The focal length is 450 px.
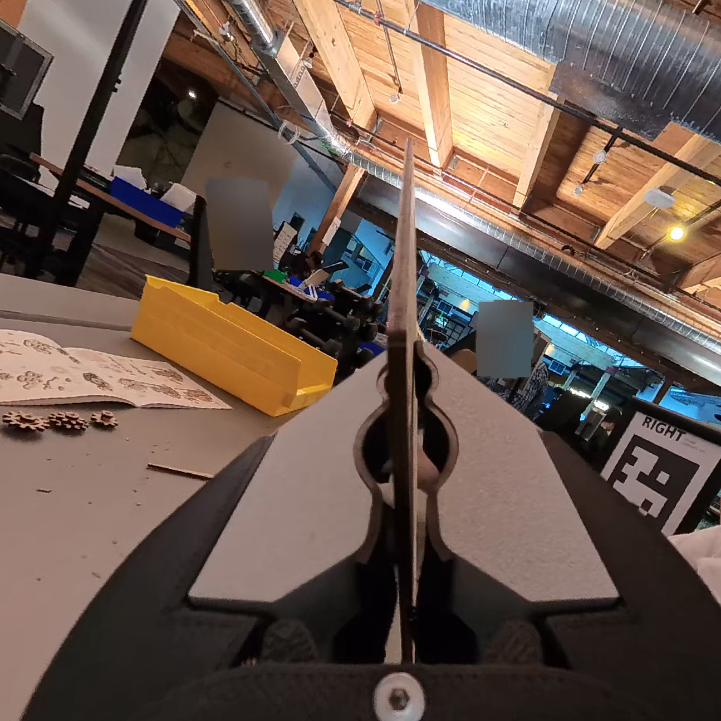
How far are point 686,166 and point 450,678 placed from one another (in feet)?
13.315

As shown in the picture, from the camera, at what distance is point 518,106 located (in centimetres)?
460.2

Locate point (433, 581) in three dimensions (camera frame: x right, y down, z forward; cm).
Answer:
(1.3, 3.8, 7.3)

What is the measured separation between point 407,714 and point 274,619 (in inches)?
0.87

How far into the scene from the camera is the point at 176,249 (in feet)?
9.195

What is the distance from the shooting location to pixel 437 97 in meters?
4.855

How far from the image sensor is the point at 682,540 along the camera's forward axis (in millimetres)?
364

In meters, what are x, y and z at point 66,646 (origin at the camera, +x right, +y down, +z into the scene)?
(-0.038, 0.038, 0.062)

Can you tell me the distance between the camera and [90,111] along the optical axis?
1.952m

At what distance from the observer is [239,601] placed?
65 millimetres

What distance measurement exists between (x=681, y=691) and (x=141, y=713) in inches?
2.54

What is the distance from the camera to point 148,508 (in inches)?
14.40

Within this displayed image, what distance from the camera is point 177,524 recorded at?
0.258 ft

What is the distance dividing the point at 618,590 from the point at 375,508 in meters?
0.040

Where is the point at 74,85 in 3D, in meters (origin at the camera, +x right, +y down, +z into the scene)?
(-2.731, -2.652, 4.998)

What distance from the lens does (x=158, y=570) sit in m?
0.071

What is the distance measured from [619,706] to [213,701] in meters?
0.045
